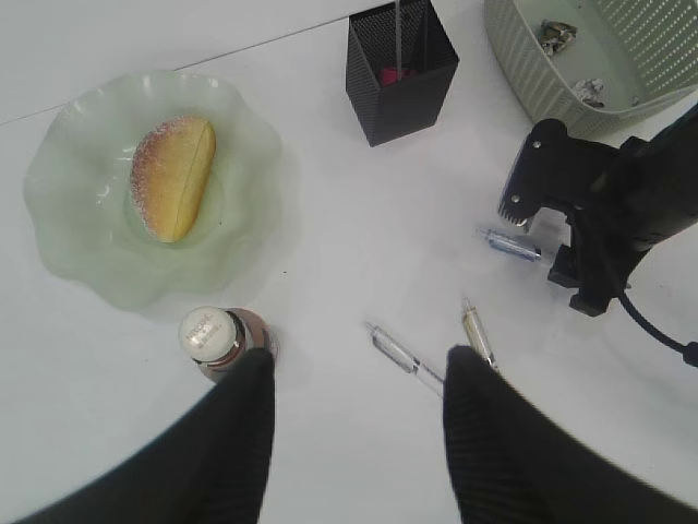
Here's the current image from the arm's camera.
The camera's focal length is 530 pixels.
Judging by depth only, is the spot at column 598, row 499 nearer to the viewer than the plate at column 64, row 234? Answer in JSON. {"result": true}
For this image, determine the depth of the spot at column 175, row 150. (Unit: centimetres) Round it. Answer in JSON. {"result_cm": 46}
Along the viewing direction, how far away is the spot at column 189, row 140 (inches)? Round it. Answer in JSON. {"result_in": 19}
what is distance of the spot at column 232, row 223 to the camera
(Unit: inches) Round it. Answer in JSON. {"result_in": 20}
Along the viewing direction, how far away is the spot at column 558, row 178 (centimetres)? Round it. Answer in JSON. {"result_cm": 36}
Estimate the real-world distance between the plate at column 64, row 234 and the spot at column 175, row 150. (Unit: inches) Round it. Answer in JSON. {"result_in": 5}
